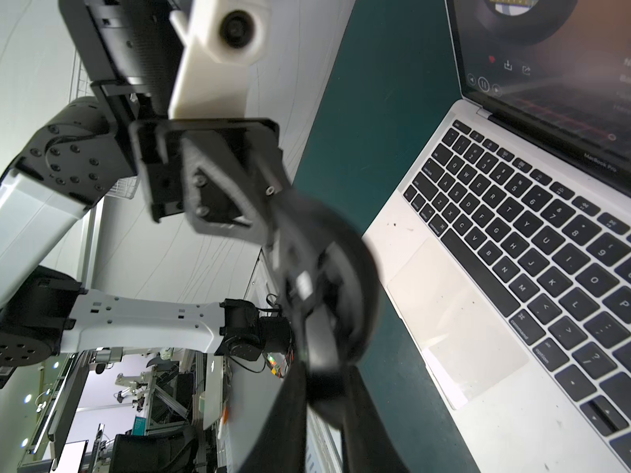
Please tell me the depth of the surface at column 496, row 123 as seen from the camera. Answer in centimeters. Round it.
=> 26 centimeters
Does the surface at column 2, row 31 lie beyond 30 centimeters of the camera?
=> Yes
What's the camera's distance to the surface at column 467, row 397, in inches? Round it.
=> 9 inches
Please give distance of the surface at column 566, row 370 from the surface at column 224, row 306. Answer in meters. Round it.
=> 0.43 meters
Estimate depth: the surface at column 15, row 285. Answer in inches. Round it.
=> 10 inches
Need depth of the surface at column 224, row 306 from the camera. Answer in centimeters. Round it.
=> 46 centimeters
